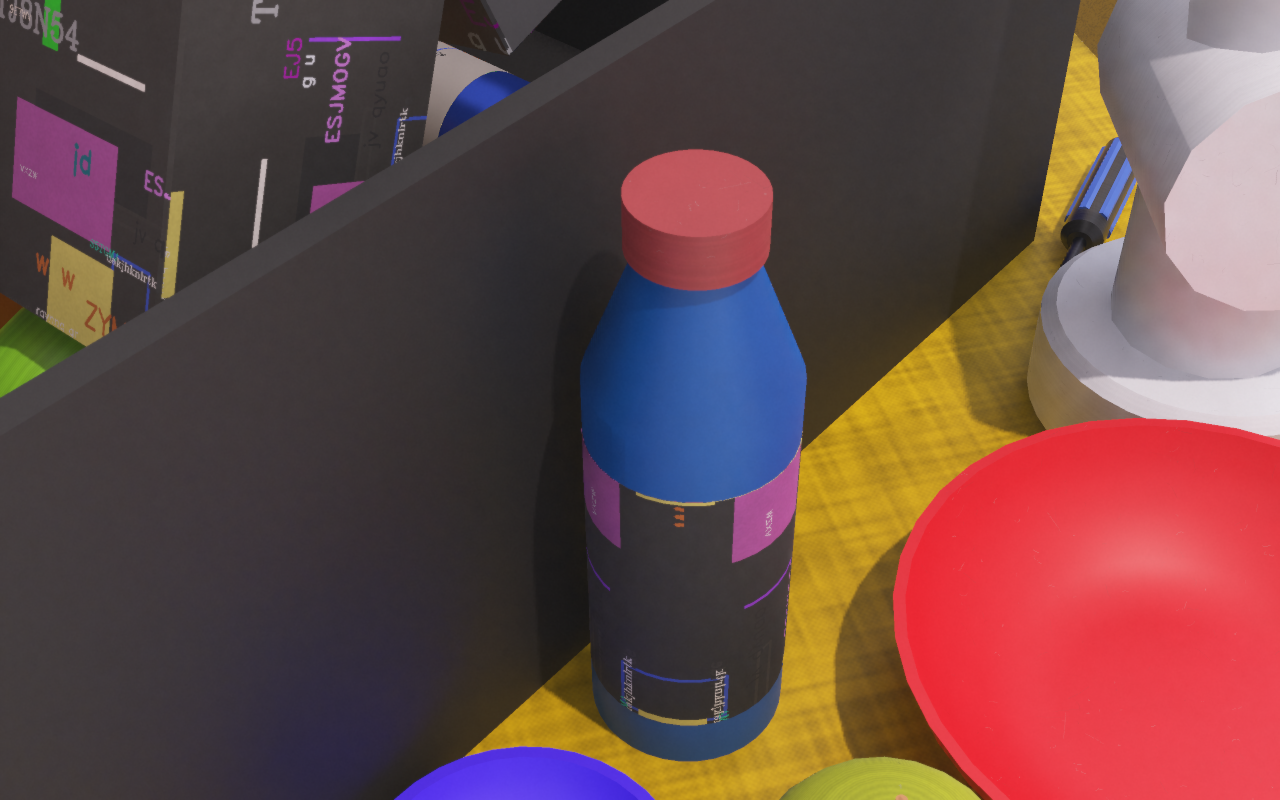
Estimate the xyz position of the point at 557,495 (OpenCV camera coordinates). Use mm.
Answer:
(-20, 23, 388)

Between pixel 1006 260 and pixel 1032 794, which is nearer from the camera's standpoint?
pixel 1032 794

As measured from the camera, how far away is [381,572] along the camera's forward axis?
34.5 centimetres

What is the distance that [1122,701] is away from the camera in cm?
41.6

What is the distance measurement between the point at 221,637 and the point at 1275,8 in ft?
0.92

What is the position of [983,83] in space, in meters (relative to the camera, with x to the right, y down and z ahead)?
(0.100, -0.093, 0.477)

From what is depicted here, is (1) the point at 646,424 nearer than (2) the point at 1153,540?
Yes

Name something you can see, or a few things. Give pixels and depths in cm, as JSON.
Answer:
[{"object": "bottle", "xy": [691, 463], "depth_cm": 33.8}]

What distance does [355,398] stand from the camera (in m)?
0.31

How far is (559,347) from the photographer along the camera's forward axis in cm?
36.1

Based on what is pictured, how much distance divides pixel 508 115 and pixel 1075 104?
378 mm

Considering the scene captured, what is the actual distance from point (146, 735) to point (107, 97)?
121 mm

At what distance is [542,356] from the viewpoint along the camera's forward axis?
357 millimetres

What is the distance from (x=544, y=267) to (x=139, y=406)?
3.97 inches

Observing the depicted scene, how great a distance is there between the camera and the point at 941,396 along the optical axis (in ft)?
1.67

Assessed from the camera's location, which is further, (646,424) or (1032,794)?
(1032,794)

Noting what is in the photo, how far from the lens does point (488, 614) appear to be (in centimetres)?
38.8

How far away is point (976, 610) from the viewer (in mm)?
427
